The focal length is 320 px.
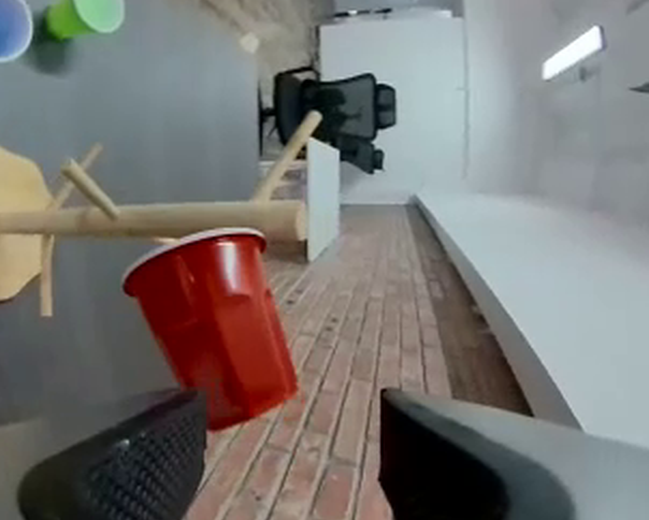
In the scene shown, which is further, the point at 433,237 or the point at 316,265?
the point at 433,237

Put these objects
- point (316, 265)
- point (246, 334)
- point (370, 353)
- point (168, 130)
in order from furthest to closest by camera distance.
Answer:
point (316, 265), point (370, 353), point (168, 130), point (246, 334)

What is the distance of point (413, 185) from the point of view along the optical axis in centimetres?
424.7

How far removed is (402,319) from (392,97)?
6.522 feet

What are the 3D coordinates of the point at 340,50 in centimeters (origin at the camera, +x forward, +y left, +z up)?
(411.9, -28.5, 299.1)

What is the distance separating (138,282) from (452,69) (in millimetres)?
4814

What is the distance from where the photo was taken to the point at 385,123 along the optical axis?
97.28 inches

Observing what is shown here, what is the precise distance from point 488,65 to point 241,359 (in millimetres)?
4908

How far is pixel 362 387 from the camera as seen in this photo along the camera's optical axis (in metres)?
0.725

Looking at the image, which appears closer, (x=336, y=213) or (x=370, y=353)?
(x=370, y=353)

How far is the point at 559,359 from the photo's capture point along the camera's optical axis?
1.812 feet

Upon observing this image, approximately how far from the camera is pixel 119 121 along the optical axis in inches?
15.77

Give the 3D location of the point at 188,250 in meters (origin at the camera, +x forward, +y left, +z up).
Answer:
(0.126, 0.056, 0.003)

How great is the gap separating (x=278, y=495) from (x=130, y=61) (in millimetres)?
721

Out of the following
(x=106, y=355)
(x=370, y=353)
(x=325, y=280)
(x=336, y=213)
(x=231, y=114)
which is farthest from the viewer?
(x=336, y=213)

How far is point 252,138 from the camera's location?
87.2cm

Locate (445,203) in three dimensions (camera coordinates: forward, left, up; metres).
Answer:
(3.161, -1.226, 0.557)

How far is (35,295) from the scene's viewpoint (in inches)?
11.72

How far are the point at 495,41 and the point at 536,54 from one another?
1.874 ft

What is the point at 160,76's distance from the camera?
18.59 inches

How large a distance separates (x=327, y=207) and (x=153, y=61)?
1581mm

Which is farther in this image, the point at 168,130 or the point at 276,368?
the point at 168,130

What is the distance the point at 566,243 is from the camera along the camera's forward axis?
4.786ft
